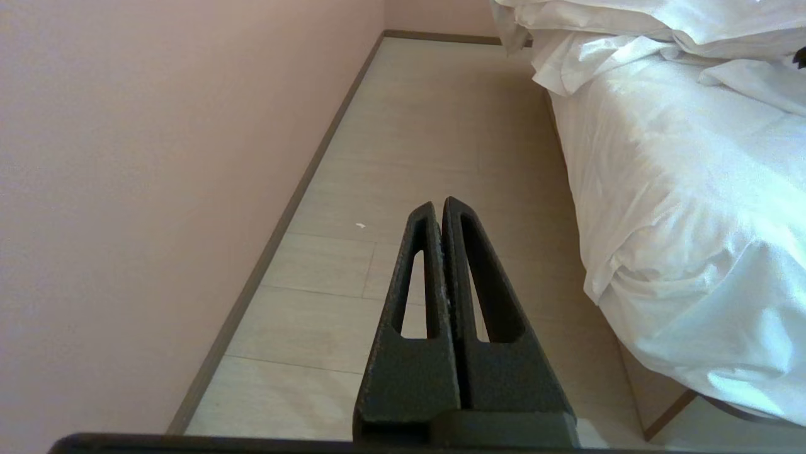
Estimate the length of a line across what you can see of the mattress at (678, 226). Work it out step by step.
Actual size ≈ 47.7 cm
Endpoints: (678, 62), (678, 381)
Apparent size = 381 - 62 = 319 px
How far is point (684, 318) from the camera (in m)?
0.482
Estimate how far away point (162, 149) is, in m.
0.613
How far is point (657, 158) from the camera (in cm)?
50.2
